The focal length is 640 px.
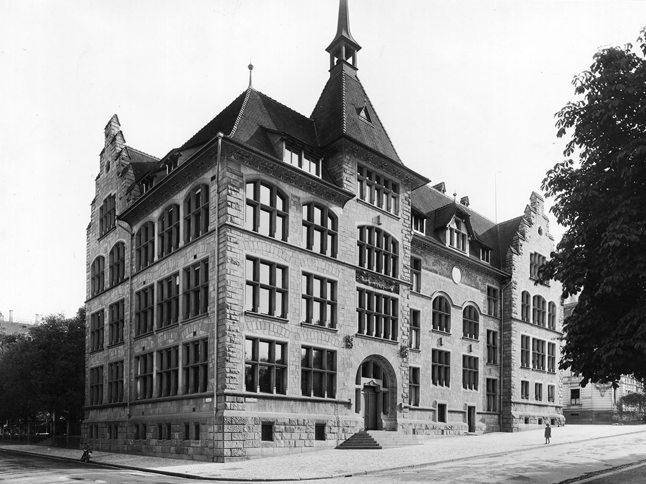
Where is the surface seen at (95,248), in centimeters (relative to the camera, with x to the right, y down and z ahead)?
(-1494, 45, 4221)

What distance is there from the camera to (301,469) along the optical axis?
874 inches

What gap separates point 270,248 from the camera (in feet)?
95.1

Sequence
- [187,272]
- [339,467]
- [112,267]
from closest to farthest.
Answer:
[339,467], [187,272], [112,267]

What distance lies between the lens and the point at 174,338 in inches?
1219

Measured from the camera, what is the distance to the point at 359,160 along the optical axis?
3394cm

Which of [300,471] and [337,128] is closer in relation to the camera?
[300,471]

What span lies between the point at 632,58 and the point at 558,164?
3995mm

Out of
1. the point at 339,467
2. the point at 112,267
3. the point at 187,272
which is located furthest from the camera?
the point at 112,267

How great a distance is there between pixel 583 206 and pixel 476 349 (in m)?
25.0

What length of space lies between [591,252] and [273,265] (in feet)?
45.6

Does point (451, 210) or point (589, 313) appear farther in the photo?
point (451, 210)

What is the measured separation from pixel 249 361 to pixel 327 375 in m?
5.04

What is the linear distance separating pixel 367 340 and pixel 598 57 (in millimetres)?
18309

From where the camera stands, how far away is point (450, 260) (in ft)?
139

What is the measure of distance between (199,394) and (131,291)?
11.2 m

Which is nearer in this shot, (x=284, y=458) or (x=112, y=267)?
(x=284, y=458)

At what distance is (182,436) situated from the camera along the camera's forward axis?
2862cm

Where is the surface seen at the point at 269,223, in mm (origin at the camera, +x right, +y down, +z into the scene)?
(-2457, -851, 29390)

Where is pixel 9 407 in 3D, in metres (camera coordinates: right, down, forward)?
(-25.44, 13.46, 52.02)

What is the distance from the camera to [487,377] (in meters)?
44.6

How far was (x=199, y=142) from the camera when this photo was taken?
31.0m

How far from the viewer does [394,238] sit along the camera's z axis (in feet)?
118
